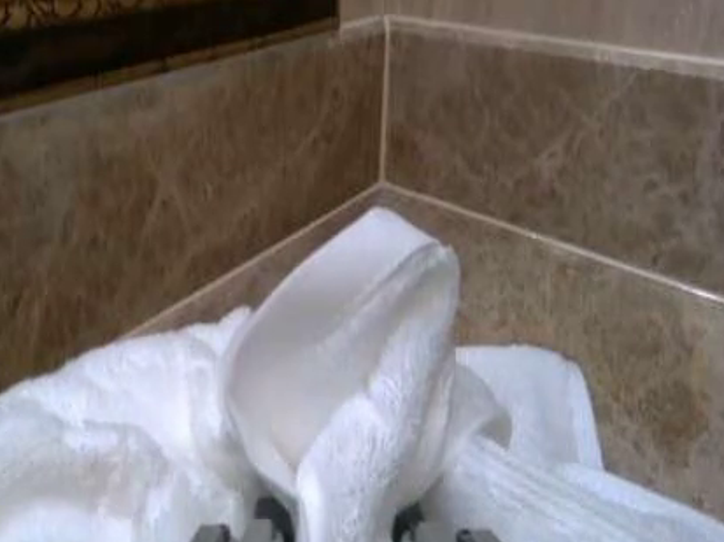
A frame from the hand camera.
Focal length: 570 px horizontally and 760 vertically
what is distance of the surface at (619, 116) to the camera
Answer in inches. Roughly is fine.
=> 18 inches
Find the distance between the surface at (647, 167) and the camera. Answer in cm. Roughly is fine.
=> 45 centimeters
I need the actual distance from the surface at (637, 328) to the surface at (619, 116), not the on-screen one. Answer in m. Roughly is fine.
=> 0.12 meters
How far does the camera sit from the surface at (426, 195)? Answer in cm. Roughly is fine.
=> 56 centimeters
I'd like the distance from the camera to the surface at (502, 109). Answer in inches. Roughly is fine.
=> 20 inches
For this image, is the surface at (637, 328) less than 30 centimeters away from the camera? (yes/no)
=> no
